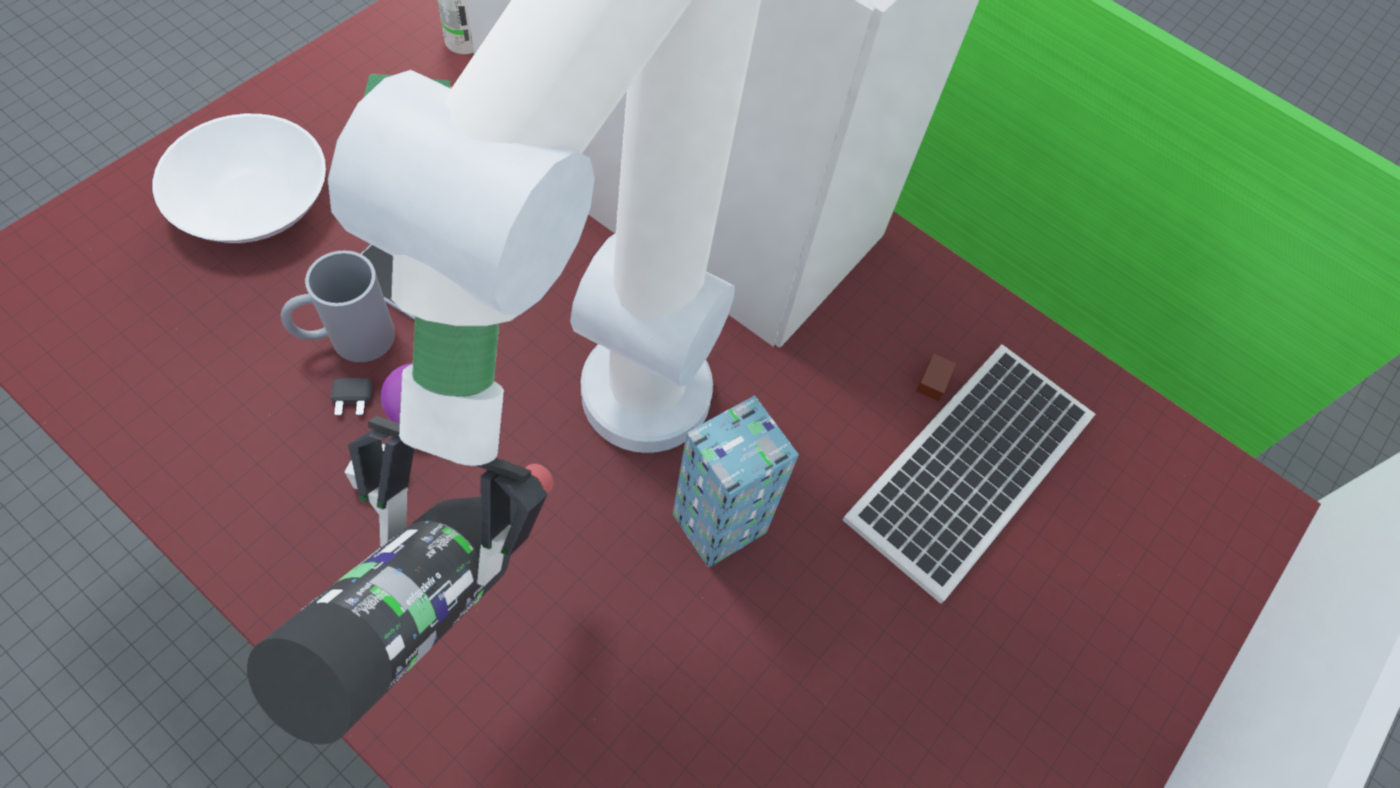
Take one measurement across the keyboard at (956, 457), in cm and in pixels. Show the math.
Actual size ≈ 12.9 cm
Edges: (923, 430), (1017, 508)
Size in the image = √((1017 - 923)² + (508 - 430)²) = 122 px
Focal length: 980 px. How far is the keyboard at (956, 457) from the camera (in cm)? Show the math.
Depth = focal length · actual size / size in the image = 980 · 12.9 / 122 = 103.6 cm
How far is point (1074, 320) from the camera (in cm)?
165.7
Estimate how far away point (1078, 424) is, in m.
1.104
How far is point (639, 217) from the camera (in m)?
0.780
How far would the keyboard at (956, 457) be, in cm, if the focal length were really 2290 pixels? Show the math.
Depth = focal length · actual size / size in the image = 2290 · 12.9 / 122 = 242.1 cm
